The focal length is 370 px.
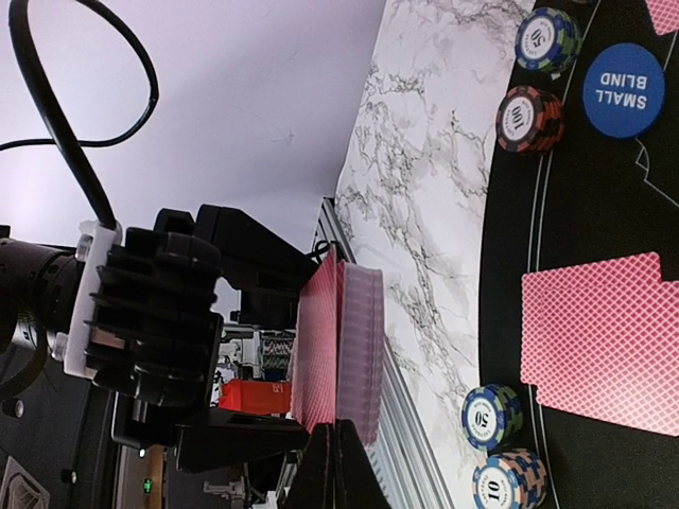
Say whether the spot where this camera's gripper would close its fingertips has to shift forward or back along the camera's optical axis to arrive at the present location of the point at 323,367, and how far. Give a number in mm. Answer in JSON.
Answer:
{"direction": "forward", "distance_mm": 31}

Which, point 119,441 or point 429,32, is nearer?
point 119,441

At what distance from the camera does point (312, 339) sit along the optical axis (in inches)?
5.62

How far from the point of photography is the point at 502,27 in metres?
0.21

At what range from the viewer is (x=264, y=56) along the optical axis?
486 millimetres

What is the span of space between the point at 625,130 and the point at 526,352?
129 millimetres

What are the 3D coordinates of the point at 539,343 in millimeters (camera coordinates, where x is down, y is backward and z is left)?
(50, -174, -114)

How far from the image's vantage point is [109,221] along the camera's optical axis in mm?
80

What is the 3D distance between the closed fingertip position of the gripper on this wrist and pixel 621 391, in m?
0.13

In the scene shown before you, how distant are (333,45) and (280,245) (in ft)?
1.48

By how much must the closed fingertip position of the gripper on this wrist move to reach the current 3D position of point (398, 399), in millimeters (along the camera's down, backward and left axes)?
(89, -234, -64)

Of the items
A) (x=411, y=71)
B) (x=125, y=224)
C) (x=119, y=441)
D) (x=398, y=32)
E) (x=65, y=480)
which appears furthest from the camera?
(x=65, y=480)

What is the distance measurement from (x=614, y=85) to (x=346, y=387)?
179 mm

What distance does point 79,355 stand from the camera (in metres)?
0.07

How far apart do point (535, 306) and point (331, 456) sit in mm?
156

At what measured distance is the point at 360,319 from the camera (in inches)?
4.71

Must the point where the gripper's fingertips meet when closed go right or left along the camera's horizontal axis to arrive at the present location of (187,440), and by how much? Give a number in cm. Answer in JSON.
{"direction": "left", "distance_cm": 5.5}

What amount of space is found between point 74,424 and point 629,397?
17.825 feet

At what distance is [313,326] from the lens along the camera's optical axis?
0.14 m

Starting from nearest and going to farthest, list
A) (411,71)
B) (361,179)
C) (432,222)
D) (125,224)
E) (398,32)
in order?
(432,222)
(411,71)
(398,32)
(361,179)
(125,224)

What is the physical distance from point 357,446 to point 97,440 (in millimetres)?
5642

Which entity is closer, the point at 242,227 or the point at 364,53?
the point at 242,227

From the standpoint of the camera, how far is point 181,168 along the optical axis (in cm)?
58.2

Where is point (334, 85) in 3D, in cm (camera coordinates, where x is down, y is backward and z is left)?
(-26.0, -53.0, -0.6)

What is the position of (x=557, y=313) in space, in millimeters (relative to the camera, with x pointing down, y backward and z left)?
(32, -164, -119)

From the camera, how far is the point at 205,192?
622 mm

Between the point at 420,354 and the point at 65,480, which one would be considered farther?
the point at 65,480
